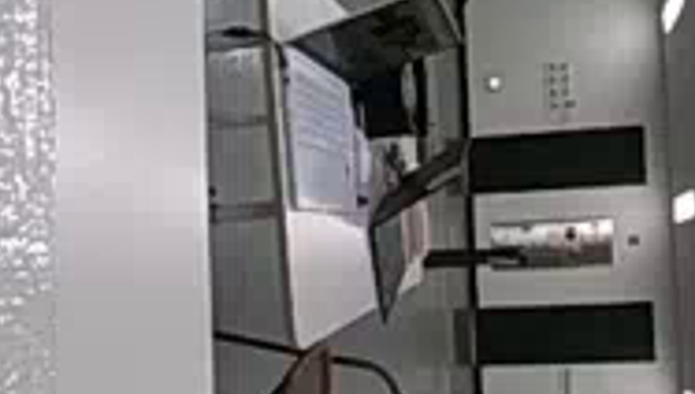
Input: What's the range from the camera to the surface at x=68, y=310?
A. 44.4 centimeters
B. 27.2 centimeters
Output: A
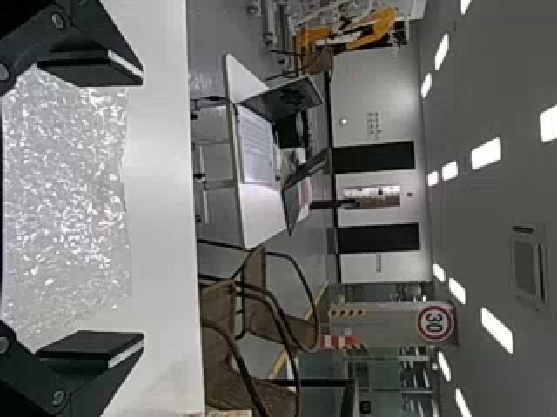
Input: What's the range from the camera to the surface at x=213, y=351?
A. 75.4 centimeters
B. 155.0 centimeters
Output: B
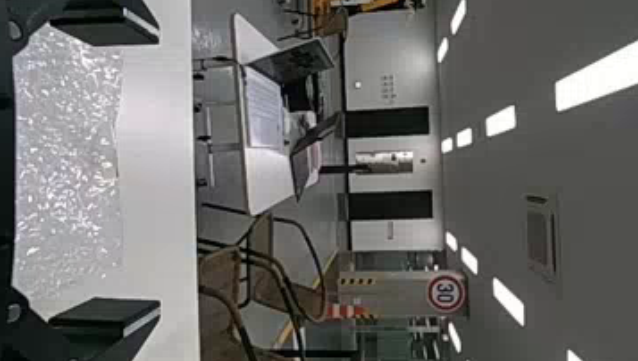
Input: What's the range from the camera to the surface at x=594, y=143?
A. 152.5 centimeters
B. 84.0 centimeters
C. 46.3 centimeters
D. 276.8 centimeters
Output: D
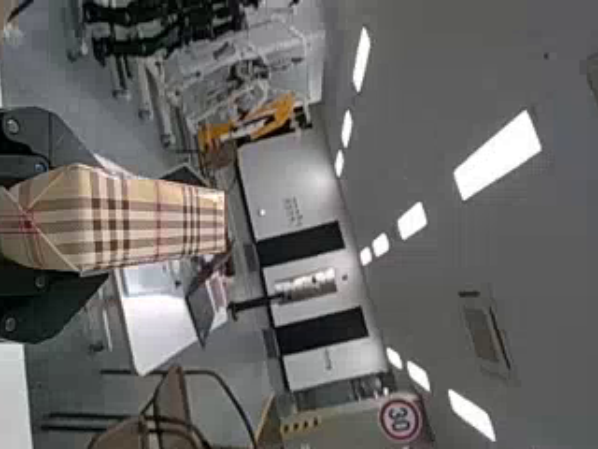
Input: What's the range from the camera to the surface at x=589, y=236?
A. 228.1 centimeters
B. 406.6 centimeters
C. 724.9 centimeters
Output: A
